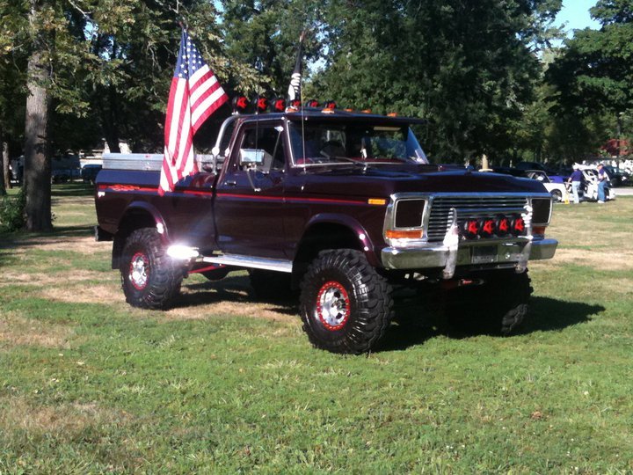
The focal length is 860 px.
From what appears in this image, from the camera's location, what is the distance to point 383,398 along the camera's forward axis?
19.5 feet

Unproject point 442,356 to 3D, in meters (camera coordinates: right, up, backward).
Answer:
(1.08, -1.02, -7.32)

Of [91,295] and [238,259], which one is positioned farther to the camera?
[91,295]

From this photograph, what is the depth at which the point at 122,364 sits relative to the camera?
6.89 m

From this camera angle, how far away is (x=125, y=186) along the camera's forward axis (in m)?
10.1

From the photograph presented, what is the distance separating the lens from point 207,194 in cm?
891

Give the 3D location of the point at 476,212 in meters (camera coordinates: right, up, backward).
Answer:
(1.37, 0.22, -7.37)

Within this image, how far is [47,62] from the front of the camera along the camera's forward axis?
18.2m

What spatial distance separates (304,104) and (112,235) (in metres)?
2.85

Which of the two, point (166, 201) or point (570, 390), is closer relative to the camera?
point (570, 390)

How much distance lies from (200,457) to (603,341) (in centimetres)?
466

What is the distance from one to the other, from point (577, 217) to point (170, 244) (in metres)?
20.0

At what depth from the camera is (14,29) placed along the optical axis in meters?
17.8

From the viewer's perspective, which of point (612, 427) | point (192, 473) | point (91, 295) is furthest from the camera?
point (91, 295)

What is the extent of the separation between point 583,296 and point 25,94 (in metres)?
14.9

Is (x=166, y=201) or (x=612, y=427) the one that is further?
(x=166, y=201)

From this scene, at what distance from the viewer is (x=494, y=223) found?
748cm

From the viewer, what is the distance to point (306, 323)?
756 centimetres

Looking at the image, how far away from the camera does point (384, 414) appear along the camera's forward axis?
5555mm

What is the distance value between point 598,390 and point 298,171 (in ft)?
10.9

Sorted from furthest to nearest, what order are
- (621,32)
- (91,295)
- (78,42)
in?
1. (621,32)
2. (78,42)
3. (91,295)

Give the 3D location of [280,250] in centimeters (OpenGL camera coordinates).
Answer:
(-34, -12, -815)

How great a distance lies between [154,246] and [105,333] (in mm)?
1607
